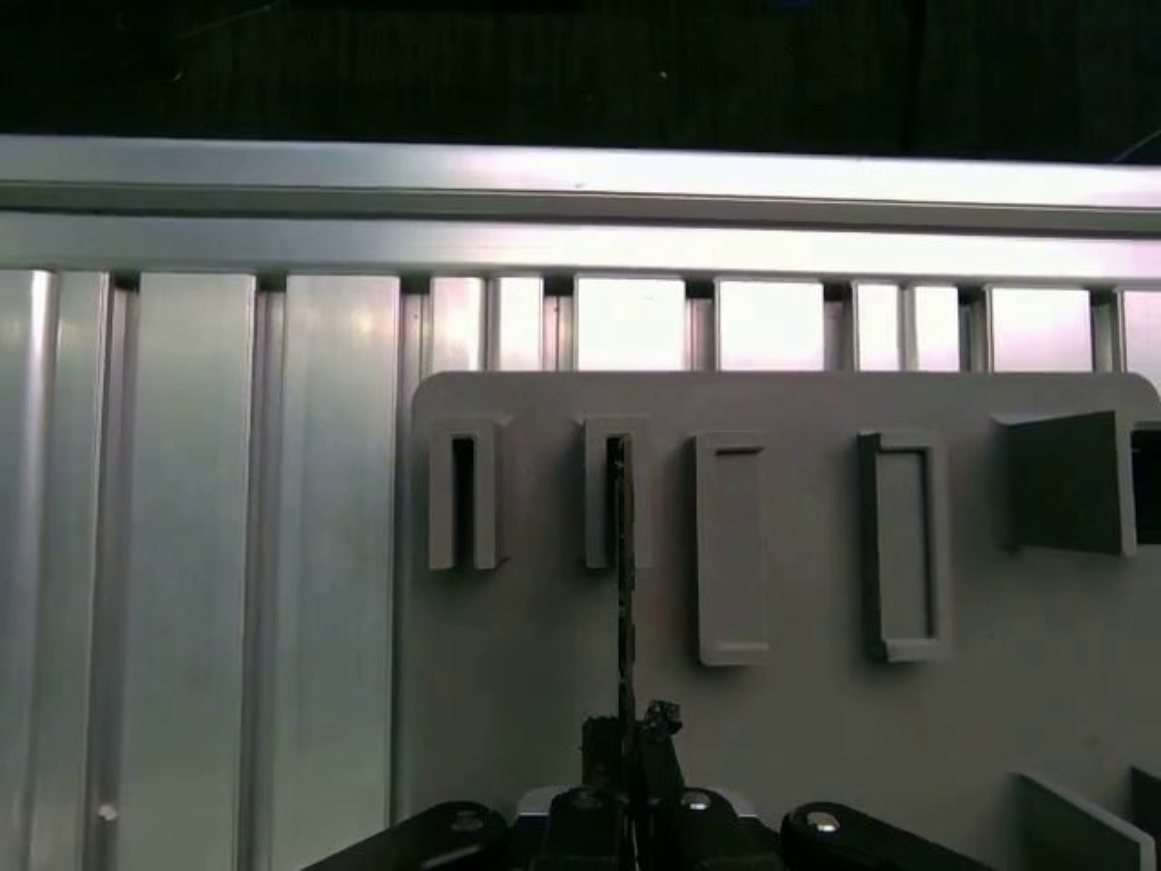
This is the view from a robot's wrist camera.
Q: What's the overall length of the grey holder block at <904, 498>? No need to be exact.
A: Best guess, 57 mm.
